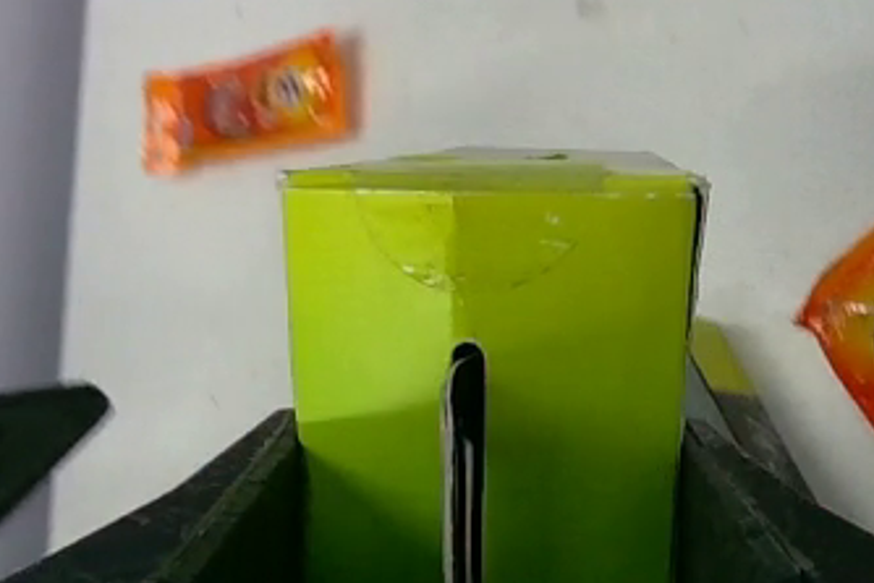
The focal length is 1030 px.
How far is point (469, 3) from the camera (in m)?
0.616
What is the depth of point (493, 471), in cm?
12.5
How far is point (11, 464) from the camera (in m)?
0.342
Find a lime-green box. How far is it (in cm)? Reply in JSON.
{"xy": [488, 301], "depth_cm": 12.2}
